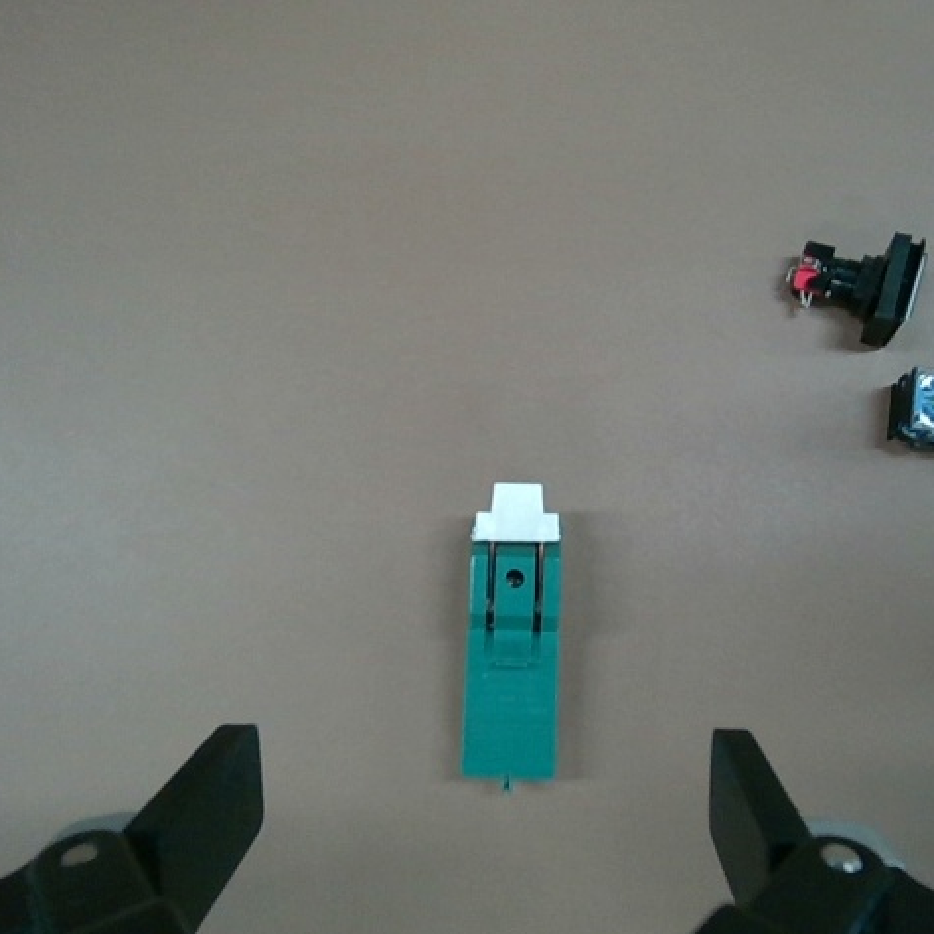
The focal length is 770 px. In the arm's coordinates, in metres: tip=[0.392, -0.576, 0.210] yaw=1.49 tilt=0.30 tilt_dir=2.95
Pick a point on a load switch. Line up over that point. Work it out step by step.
Load switch: at (514, 652)
Going straight down, the gripper lands at: (499, 704)
Gap right in the image ≈ 0.007 m
Gap up in the image ≈ 0.023 m
Image right, in the arm's axes = (cos(yaw), sin(yaw)) = (cos(1.49), sin(1.49)) = (0.081, 0.997)
Image up, in the arm's axes = (-sin(yaw), cos(yaw)) = (-0.997, 0.081)
Move = gap right * image right + gap up * image up = 0.007 * (0.081, 0.997) + 0.023 * (-0.997, 0.081) = (-0.022, 0.009) m
New position = tip + move = (0.392, -0.576) + (-0.022, 0.009) = (0.370, -0.567) m
Distance to move = sqrt((-0.022)^2 + 0.009^2) = 0.024 m
Lined up to begin with (within 0.02 m)? 0.024 >= 0.02, so no
